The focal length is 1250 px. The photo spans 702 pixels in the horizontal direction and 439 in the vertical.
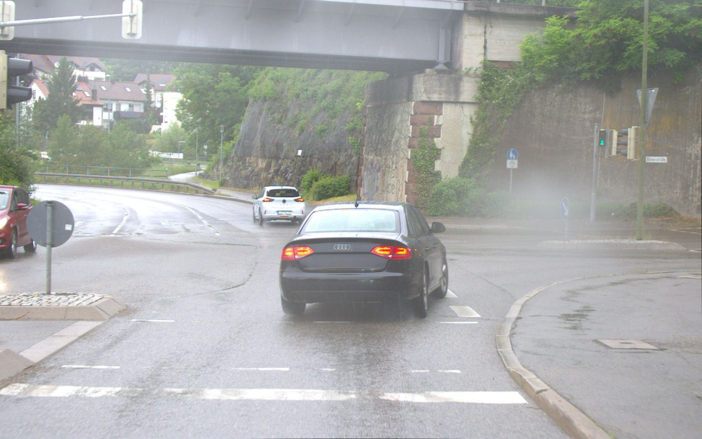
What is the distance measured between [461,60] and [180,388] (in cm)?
4028

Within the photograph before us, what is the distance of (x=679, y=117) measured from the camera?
44.2m

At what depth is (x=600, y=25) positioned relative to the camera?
45398mm

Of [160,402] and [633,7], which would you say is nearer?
[160,402]

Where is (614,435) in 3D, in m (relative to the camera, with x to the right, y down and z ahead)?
(1.62, 1.34, 7.64)

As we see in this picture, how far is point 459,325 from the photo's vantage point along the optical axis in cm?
1455

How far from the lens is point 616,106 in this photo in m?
45.1

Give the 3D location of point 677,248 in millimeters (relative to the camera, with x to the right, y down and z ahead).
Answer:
(8302, 830, 31660)

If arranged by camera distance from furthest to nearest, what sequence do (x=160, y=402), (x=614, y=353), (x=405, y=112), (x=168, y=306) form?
(x=405, y=112) → (x=168, y=306) → (x=614, y=353) → (x=160, y=402)

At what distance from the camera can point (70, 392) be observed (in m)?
9.43

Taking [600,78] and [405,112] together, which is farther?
[405,112]

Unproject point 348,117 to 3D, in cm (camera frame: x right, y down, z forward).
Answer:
(-1, -517, 6725)

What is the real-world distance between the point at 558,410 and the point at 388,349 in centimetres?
545

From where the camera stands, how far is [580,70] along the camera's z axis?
45.9m

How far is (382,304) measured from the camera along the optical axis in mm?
14047

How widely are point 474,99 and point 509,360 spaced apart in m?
37.1

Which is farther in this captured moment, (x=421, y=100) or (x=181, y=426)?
(x=421, y=100)

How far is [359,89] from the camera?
222 feet

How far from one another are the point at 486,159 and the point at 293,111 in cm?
3174

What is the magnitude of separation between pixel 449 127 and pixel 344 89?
21547 millimetres

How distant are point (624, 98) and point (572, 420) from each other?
38200 millimetres

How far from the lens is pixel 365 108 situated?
65.4 metres

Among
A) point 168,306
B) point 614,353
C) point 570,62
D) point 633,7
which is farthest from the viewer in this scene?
point 570,62
